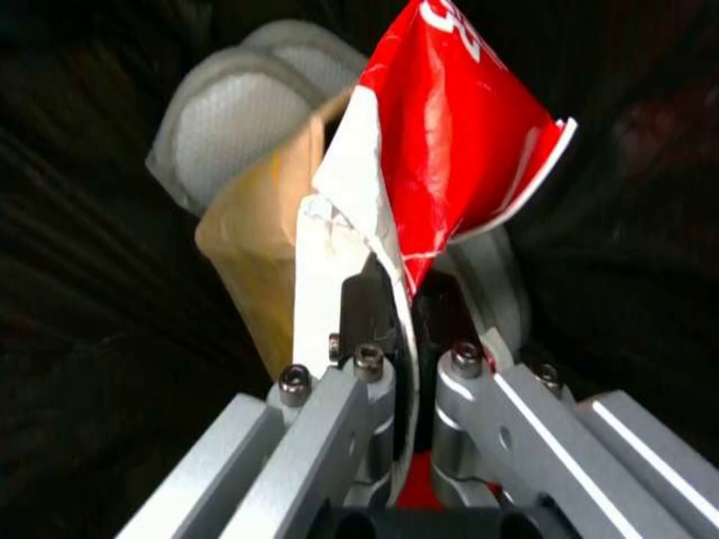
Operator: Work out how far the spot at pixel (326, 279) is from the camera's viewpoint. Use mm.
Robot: 129
